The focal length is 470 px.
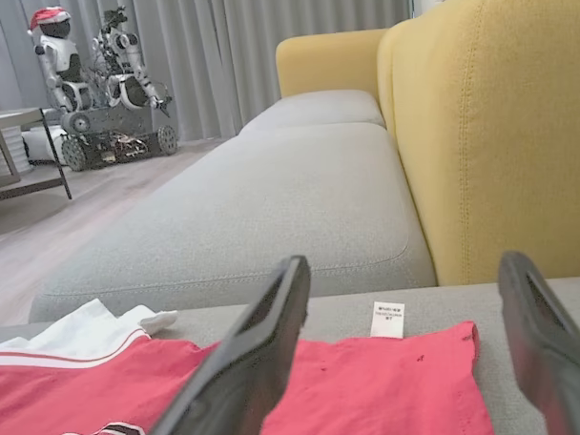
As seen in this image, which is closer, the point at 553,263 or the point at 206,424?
the point at 206,424

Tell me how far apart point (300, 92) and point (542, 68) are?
2560mm

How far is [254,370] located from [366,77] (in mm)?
2814

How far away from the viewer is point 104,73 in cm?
348.1

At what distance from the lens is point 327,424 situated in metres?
0.280

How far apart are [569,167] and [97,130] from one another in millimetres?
3303

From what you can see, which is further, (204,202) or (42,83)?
(42,83)

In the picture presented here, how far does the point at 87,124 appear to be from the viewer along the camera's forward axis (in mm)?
3348

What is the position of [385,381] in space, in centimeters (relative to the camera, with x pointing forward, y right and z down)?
(30.7, 6.3, 11.0)

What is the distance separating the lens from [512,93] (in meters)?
0.461

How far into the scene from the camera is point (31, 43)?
3.816 m

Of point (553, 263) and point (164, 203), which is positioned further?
point (164, 203)

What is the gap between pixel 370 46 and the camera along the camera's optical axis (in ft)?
8.759

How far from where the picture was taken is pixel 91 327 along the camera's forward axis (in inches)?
18.72

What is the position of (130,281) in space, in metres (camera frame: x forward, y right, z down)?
(0.677, -0.205, 0.086)

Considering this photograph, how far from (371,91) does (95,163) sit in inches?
72.29

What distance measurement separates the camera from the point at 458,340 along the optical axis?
31.4 centimetres

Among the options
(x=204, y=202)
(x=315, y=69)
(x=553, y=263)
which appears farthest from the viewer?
(x=315, y=69)

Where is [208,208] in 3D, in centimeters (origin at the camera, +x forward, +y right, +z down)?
(82.3, -12.9, -1.4)

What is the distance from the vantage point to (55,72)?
141.07 inches

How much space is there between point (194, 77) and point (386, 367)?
374.8 cm

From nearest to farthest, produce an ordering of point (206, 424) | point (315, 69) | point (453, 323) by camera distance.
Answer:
point (206, 424)
point (453, 323)
point (315, 69)

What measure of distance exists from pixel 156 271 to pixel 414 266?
1.138ft
